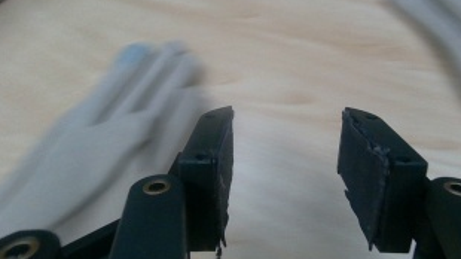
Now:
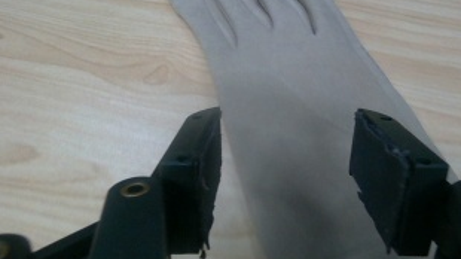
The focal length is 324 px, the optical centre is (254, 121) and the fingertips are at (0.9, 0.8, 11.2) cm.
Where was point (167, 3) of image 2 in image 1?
[385, 2]
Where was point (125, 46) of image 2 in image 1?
[356, 31]
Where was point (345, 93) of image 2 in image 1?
out of view
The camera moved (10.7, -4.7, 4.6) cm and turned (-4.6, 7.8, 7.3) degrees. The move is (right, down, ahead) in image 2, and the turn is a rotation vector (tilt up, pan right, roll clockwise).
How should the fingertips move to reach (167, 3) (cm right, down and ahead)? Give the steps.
Match in image 1: (385, 2)
Lens distortion: small
Without the rotation = (385, 2) rotated by (4.6, -7.8, -7.3) degrees = (322, -36)
Disparity in x = 322 − 167 = 155 px
Pixels from centre = 322 − 254 = 68 px
Depth = (focal length × move right − pixels from centre × move ahead) / disparity = (324 × 10.7 − 68 × 4.6) / 155 = (3466.8 − 312.8) / 155 = 3154 / 155 = 20.3 cm
Right of the camera = (x − centre x) × depth / focal length = (167 − 254) × 20.3 / 324 = -5.5 cm
Down from the camera = (y − centre y) × depth / focal length = (3 − 121) × 20.3 / 324 = -7.4 cm
Offset = (right, down, depth) − fingertips = (-5.5, -7.4, 20.3) − (0.9, 0.8, 11.2) = (-6.4, -8.2, 9.1) cm
Is that point where the fingertips would close? no
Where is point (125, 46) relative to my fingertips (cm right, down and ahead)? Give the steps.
Match in image 1: (356, 31)
Lens distortion: small
Without the rotation = (356, 31) rotated by (4.6, -7.8, -7.3) degrees = (298, -4)
Disparity in x = 298 − 125 = 173 px
Pixels from centre = 298 − 254 = 44 px
Depth = (focal length × move right − pixels from centre × move ahead) / disparity = (324 × 10.7 − 44 × 4.6) / 173 = (3466.8 − 202.4) / 173 = 3264.4 / 173 = 18.9 cm
Right of the camera = (x − centre x) × depth / focal length = (125 − 254) × 18.9 / 324 = -7.5 cm
Down from the camera = (y − centre y) × depth / focal length = (46 − 121) × 18.9 / 324 = -4.4 cm
Offset = (right, down, depth) − fingertips = (-7.5, -4.4, 18.9) − (0.9, 0.8, 11.2) = (-8.4, -5.2, 7.7) cm
Is that point where the fingertips would close? no
